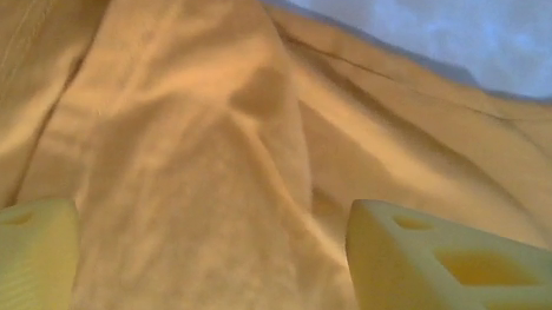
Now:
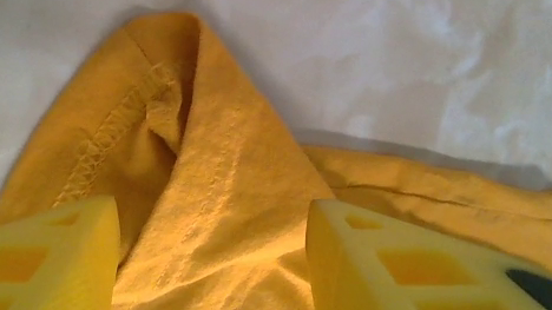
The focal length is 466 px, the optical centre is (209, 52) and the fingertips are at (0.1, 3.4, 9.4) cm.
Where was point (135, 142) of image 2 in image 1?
out of view
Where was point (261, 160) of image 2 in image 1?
out of view
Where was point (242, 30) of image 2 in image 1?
out of view
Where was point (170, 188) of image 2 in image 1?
out of view
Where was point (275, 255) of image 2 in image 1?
[224, 91]
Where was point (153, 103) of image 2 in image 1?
out of view
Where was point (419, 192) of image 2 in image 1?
[354, 61]
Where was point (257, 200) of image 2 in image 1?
[207, 17]
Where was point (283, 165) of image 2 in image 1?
out of view
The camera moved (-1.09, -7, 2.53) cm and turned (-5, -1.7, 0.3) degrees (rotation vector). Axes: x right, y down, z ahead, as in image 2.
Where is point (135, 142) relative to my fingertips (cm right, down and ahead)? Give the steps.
Same point in image 1: out of view, so can't triangulate
Estimated depth ≈ 12.8 cm
Right of the camera = (x − centre x) × depth / focal length = (135 − 209) × 12.8 / 466 = -2.0 cm
Down from the camera = (y − centre y) × depth / focal length = (142 − 52) × 12.8 / 466 = 2.5 cm
From the fingertips = (right, down, depth) − fingertips = (-2.0, 2.5, 12.8) − (0.1, 3.4, 9.4) = (-2.1, -0.9, 3.4) cm
Between the fingers? no
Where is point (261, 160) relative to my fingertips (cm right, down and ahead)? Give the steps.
Same point in image 1: out of view, so can't triangulate
Estimated depth ≈ 13.5 cm
Right of the camera = (x − centre x) × depth / focal length = (261 − 209) × 13.5 / 466 = 1.5 cm
Down from the camera = (y − centre y) × depth / focal length = (160 − 52) × 13.5 / 466 = 3.1 cm
From the fingertips = (right, down, depth) − fingertips = (1.5, 3.1, 13.5) − (0.1, 3.4, 9.4) = (1.4, -0.3, 4.1) cm
Between the fingers? no
